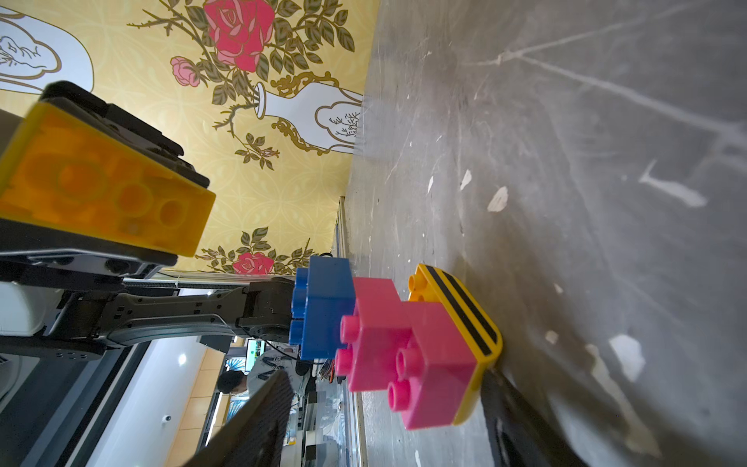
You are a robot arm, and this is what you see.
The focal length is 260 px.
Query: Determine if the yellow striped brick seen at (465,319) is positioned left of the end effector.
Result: No.
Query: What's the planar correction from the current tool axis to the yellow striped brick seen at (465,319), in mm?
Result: 28 to the right, 23 up
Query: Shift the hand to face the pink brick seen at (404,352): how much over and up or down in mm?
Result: 6 to the right, 23 up
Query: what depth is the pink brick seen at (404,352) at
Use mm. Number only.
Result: 79
